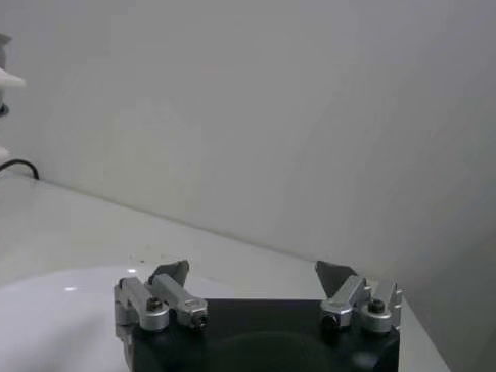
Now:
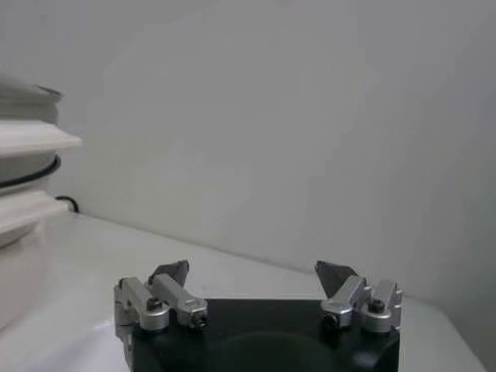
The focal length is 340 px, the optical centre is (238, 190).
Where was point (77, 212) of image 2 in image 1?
[36, 178]
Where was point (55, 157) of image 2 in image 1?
[3, 106]
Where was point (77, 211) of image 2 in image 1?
[36, 177]
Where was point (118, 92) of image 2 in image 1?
[85, 55]
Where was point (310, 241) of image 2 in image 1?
[275, 217]
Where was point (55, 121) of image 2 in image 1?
[3, 64]
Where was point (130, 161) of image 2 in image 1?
[95, 128]
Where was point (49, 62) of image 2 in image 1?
[12, 19]
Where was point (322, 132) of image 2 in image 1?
[291, 105]
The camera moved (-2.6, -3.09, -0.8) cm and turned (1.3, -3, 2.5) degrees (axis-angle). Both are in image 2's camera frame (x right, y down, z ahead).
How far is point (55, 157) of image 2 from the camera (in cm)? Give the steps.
Same point in image 1: (3, 106)
Lens distortion: small
With the camera's turn undone = (3, 106) rotated by (-1.3, 3, -2.5) degrees = (26, 126)
Disparity in y = 126 - 157 = -31 px
Pixels from centre = 126 - 190 = -64 px
Depth = (focal length × move down - pixels from centre × move ahead) / disparity = (340 × (-3.09) - (-64) × (-0.8)) / (-31) = (-1050.6 - 51.2) / (-31) = -1101.8 / (-31) = 35.5 cm
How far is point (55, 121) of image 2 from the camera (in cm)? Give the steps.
Same point in image 1: (3, 64)
Lens distortion: small
With the camera's turn undone = (3, 64) rotated by (-1.3, 3, -2.5) degrees = (25, 86)
Disparity in y = 86 - 121 = -35 px
Pixels from centre = 86 - 190 = -104 px
Depth = (focal length × move down - pixels from centre × move ahead) / disparity = (340 × (-3.09) - (-104) × (-0.8)) / (-35) = (-1050.6 - 83.2) / (-35) = -1133.8 / (-35) = 32.4 cm
